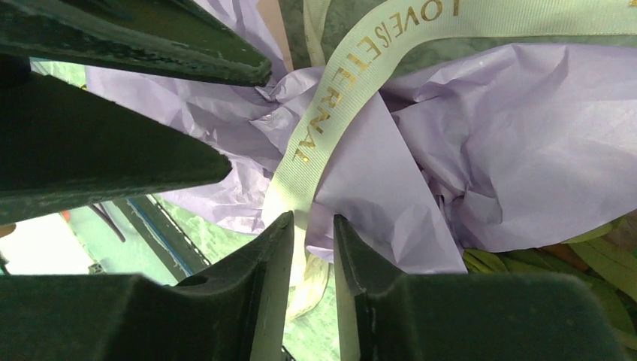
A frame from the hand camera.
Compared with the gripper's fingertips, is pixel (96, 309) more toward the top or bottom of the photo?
Pixel (96, 309) is closer to the bottom edge than the gripper's fingertips.
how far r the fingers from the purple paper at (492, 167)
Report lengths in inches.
About 3.0 in straight-line.
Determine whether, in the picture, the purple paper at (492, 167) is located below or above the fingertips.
In the picture, the purple paper at (492, 167) is above the fingertips.
